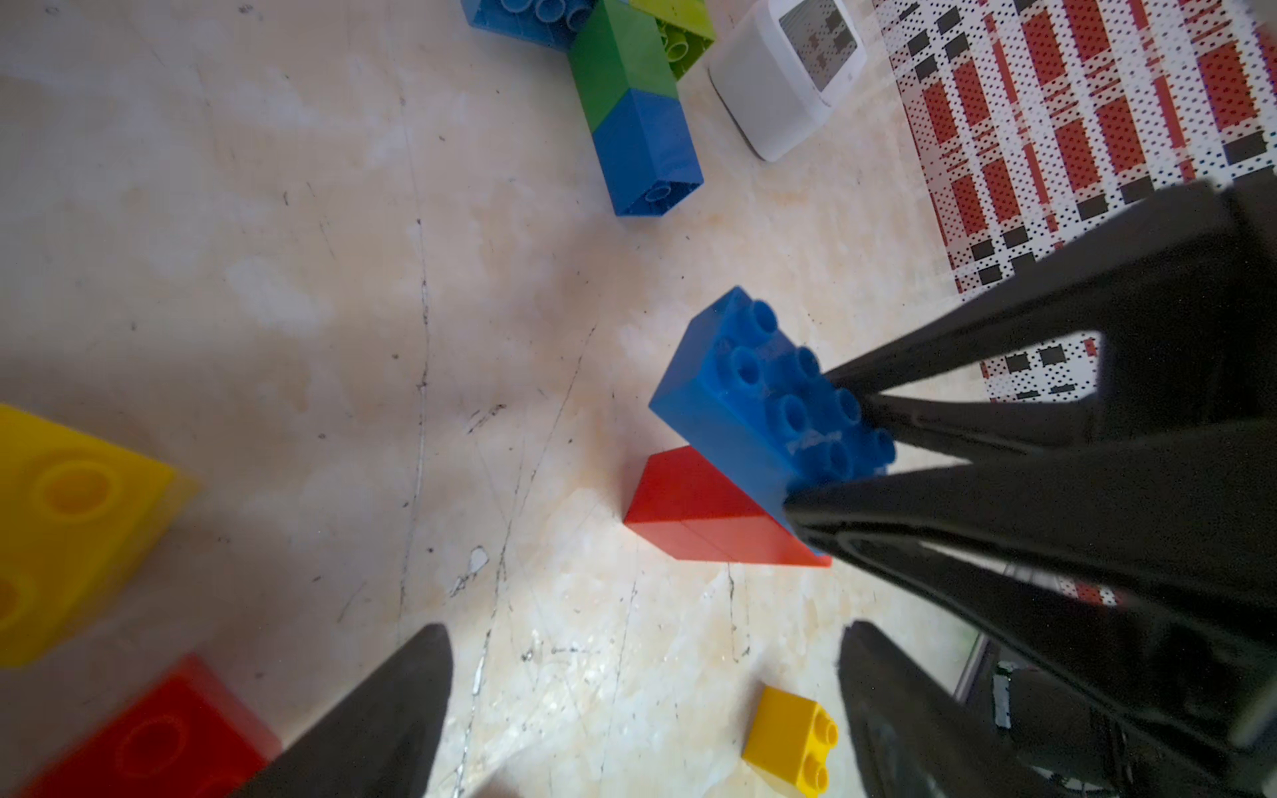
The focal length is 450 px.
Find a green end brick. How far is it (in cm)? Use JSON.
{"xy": [618, 62], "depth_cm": 19.1}
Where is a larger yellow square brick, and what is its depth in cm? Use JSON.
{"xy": [795, 729], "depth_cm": 19.4}
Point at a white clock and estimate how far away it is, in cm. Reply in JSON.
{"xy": [787, 64], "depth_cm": 26.1}
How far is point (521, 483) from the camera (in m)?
0.161
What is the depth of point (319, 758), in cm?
6.1
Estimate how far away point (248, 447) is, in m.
0.117
